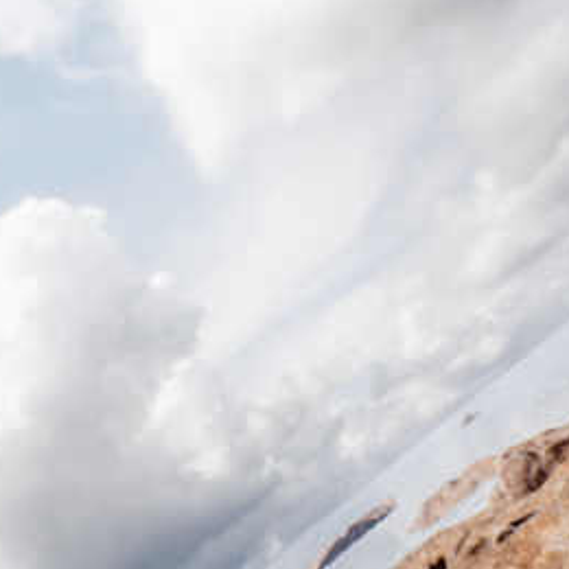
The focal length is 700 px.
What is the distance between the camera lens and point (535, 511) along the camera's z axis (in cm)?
6345

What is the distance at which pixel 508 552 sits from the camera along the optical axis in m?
55.3

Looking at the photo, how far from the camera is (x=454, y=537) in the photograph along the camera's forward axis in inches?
2990

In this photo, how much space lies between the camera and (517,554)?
54.0 meters
